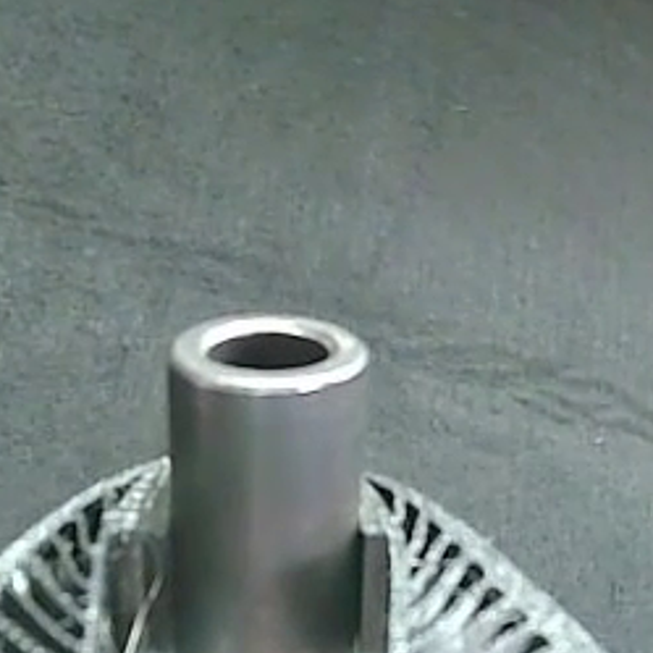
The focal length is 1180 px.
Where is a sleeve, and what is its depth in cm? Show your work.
Position in the image: (268, 481)
Edge pixels: (169, 519), (363, 519)
Apparent size = 363 - 169 = 194 px
True size ≈ 2.0 cm
Distance = focal length * true size / apparent size = 1180 * 2.0 / 194 = 12.2 cm
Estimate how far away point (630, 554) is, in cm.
31.3
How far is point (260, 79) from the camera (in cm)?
31.9
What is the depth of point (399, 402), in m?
0.30
